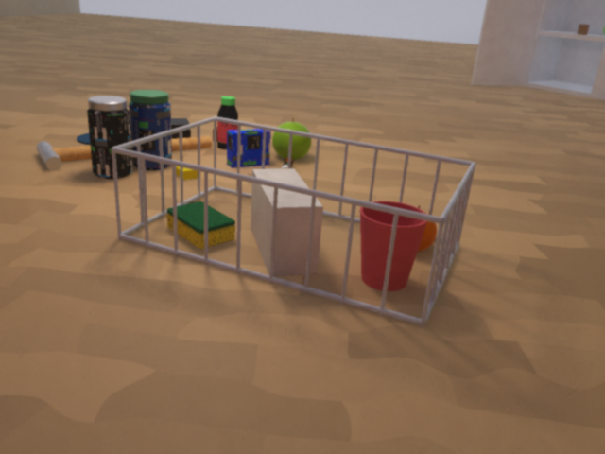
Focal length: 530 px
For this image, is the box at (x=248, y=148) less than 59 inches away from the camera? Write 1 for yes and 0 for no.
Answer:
1
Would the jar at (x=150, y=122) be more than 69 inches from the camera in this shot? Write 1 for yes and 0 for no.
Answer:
0
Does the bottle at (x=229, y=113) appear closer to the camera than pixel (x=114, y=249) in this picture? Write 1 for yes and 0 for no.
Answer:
0
